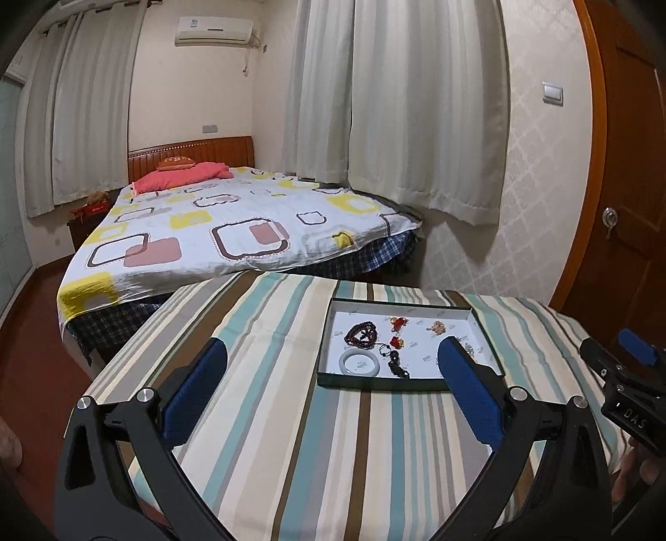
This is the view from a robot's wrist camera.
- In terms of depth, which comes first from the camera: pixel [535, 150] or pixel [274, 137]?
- Pixel [535, 150].
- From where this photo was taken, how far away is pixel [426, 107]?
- About 903mm.
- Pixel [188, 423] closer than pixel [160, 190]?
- Yes.
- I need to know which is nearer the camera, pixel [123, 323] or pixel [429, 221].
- Pixel [123, 323].
